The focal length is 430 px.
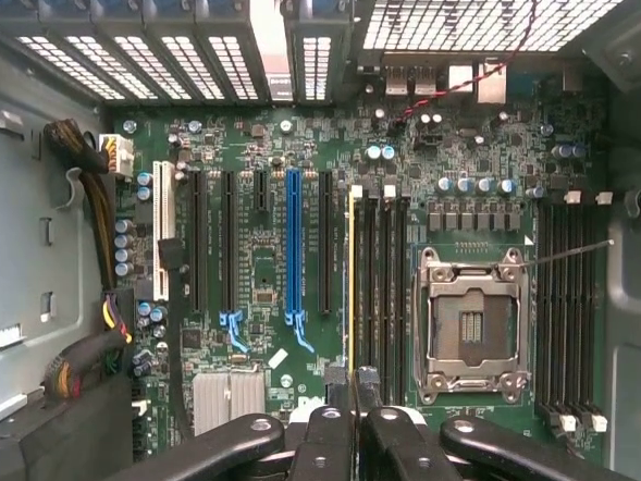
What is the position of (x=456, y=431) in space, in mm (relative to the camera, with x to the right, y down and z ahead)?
(32, 44, 98)

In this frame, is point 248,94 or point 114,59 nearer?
point 114,59

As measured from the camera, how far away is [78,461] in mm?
196

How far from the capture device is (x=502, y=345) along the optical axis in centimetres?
27.8

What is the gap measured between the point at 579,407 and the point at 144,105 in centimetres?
34.2

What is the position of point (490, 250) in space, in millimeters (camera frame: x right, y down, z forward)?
(112, 7, 280)

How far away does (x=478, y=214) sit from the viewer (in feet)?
0.90

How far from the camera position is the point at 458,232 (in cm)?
28.0

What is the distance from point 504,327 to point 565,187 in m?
0.10

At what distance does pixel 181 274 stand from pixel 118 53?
133 millimetres

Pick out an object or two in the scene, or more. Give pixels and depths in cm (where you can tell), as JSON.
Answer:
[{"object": "empty processor socket", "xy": [471, 325], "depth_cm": 27.8}, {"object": "ram", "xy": [353, 286]}]

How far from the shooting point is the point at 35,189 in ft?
0.69

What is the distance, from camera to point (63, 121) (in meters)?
0.21

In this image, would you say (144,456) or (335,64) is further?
(144,456)

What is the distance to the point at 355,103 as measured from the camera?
0.28 meters

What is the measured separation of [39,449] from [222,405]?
0.11m

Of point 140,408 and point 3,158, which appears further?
point 140,408

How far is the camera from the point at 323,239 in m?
0.28
